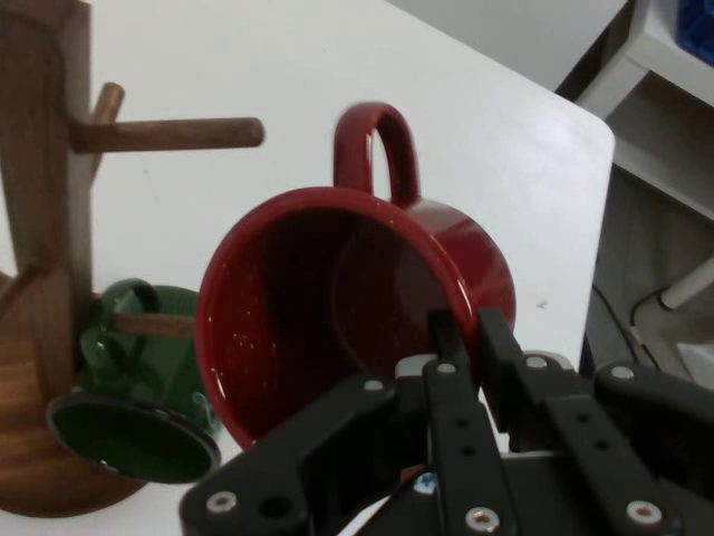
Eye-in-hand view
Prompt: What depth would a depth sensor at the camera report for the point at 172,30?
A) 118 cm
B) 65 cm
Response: B) 65 cm

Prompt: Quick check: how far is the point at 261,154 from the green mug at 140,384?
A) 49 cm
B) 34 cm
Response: B) 34 cm

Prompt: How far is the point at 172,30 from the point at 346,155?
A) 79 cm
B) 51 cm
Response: B) 51 cm

